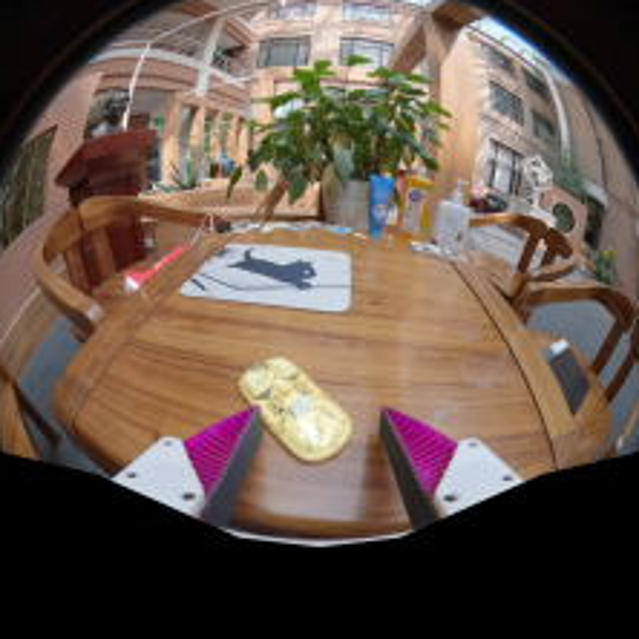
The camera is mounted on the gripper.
Query: Would you say point (128, 318) sits under 60 cm away from the camera? Yes or no?
Result: yes
Query: i need the depth for point (384, 208)
Measure in cm.
Result: 57
Query: which one is more distant point (151, 415) or point (205, 352)
Result: point (205, 352)
Query: Based on this photo, what's the distance between point (205, 352) and point (384, 208), in cm?
Result: 53
Query: which one closer to camera, point (130, 349) or point (496, 436)?
Result: point (496, 436)
Query: Report the depth value at point (228, 185). Measure in cm.
Result: 95
